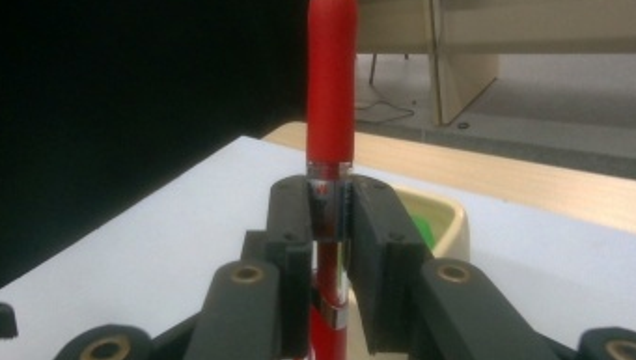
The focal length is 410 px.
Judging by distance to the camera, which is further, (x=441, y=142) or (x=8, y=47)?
(x=441, y=142)

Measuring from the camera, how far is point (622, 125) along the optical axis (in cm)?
163.7

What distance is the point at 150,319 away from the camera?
34.5cm

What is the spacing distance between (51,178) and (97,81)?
0.208 m

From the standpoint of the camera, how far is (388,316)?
0.238ft

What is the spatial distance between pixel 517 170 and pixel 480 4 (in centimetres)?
137.6

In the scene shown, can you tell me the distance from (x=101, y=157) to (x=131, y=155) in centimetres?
6.2

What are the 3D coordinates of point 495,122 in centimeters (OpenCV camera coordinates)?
(79.0, -26.0, 186.9)

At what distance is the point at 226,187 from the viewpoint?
511mm

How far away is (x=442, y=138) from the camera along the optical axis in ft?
6.051

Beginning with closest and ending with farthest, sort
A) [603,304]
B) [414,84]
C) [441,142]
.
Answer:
1. [603,304]
2. [441,142]
3. [414,84]

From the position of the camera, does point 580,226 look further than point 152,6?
No

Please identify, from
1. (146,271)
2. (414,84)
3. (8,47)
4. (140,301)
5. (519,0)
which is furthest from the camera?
(414,84)

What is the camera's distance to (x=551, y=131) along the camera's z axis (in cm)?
170.8

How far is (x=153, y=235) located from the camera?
0.455 metres

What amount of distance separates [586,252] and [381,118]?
187.5 centimetres

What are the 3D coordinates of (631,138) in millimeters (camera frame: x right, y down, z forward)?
(1150, -151, 1560)

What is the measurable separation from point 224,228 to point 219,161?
166 mm

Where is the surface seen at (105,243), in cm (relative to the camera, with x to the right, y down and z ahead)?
(-25.1, 7.5, 46.2)

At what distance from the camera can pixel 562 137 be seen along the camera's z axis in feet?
5.439

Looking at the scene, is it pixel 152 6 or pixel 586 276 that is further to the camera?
pixel 152 6

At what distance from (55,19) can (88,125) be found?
0.649 ft

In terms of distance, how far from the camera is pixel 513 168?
44.7 centimetres
